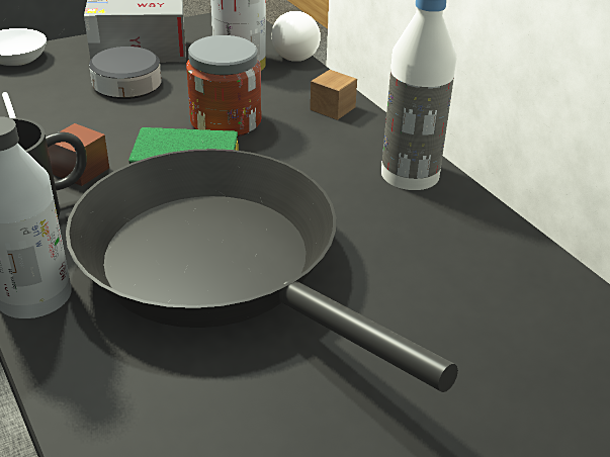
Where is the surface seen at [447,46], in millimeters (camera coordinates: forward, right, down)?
(774, 140, -180)

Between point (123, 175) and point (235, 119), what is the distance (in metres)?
0.17

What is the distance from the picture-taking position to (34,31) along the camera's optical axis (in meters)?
1.09

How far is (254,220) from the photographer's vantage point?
801 millimetres

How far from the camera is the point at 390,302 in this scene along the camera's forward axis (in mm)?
714

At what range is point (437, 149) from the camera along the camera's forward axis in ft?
2.74

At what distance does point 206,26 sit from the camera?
118.6 centimetres

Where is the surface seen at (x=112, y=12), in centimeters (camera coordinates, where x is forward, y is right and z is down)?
(104.2, -24.6, -27.8)

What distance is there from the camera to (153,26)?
3.455ft

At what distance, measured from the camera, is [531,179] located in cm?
102.4

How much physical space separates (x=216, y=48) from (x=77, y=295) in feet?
1.11

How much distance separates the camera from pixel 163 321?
0.68 metres

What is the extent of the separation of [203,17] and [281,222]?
0.53 metres

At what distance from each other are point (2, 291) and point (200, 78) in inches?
13.07

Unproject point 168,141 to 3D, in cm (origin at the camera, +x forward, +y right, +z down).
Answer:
(87.7, -14.8, -9.5)

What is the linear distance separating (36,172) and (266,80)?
0.47 m

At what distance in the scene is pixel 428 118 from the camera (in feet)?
2.64
